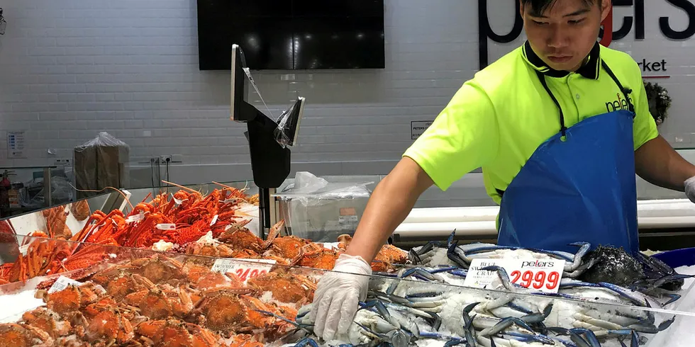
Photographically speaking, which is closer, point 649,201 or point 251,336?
point 251,336

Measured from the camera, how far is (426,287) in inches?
35.5

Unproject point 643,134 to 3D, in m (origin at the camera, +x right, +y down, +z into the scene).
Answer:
(0.94, -0.13, 1.67)

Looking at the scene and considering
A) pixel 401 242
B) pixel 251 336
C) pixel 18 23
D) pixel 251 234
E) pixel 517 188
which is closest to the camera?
pixel 251 336

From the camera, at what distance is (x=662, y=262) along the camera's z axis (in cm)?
121

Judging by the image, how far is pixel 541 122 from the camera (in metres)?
1.44

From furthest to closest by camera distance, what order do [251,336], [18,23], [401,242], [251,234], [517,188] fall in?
[18,23] > [401,242] > [251,234] > [517,188] > [251,336]

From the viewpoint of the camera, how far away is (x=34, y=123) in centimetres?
528

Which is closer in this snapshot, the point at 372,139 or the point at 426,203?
the point at 426,203

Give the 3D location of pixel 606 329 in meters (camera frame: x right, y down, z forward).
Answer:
(0.40, 0.24, 0.81)

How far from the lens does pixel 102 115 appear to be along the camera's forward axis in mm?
5281

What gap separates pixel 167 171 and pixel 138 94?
2.74 feet

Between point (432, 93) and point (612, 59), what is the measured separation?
379cm

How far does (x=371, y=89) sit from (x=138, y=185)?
7.99 feet

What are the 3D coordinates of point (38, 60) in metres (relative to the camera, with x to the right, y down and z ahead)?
(-3.09, -1.13, 5.23)

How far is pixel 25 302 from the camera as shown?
3.94 feet

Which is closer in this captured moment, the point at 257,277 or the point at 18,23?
the point at 257,277

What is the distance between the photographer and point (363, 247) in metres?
1.16

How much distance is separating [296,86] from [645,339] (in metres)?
4.71

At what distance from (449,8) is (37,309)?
16.0ft

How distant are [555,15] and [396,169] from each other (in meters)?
0.55

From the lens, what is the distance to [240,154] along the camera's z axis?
5332mm

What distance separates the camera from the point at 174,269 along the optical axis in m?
1.11
